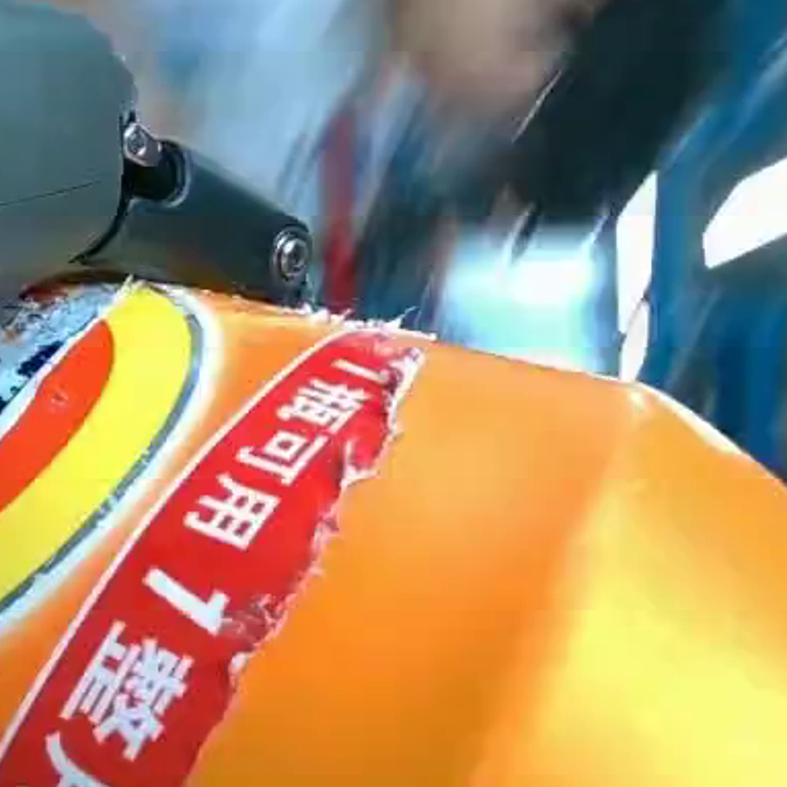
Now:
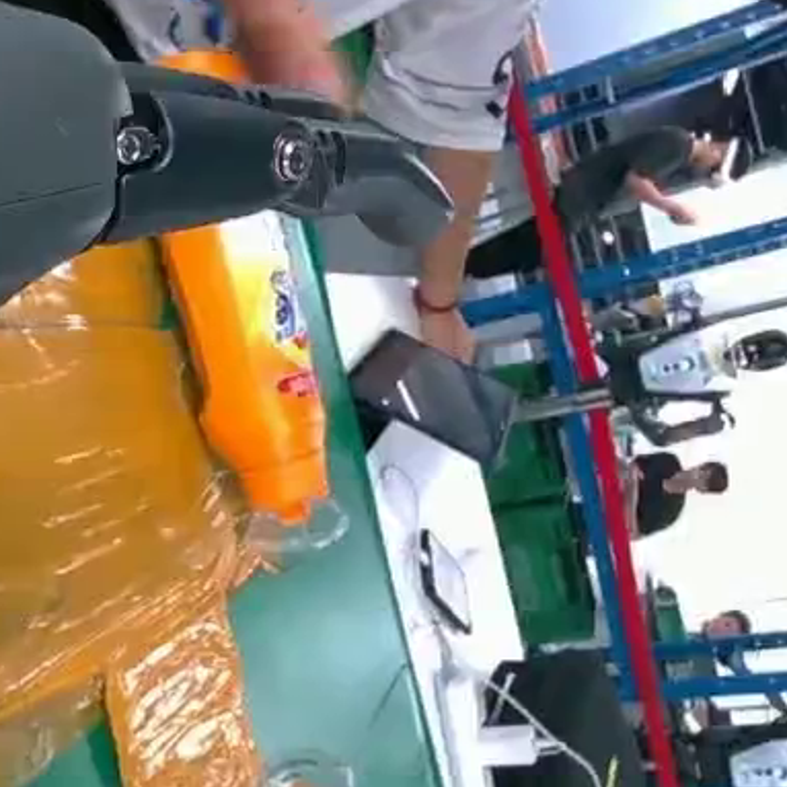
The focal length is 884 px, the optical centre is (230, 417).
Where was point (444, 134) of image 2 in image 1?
hidden
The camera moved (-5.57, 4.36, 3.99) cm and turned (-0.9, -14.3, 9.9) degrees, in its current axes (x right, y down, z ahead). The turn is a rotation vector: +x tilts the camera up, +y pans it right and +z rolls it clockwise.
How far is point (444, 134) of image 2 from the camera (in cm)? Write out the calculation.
Match in image 1: hidden, so can't triangulate
Estimated depth ≈ 100.7 cm
